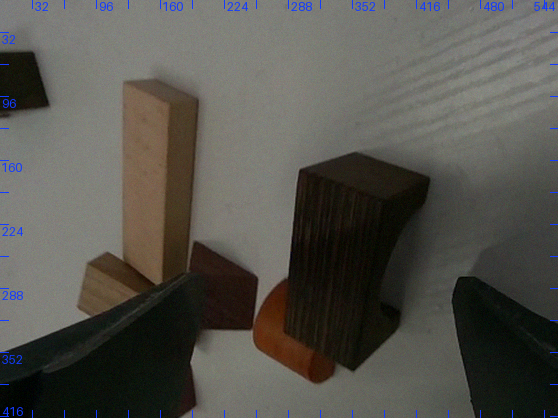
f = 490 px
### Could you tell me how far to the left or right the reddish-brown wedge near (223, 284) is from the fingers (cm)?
5 cm to the left

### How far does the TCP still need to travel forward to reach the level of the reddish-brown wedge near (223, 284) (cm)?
3 cm

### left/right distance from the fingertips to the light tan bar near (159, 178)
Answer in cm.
7 cm to the left

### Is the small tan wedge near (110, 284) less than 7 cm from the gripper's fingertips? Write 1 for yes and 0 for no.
0

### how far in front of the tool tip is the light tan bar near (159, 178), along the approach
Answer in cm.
6 cm

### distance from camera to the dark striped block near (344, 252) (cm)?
14 cm

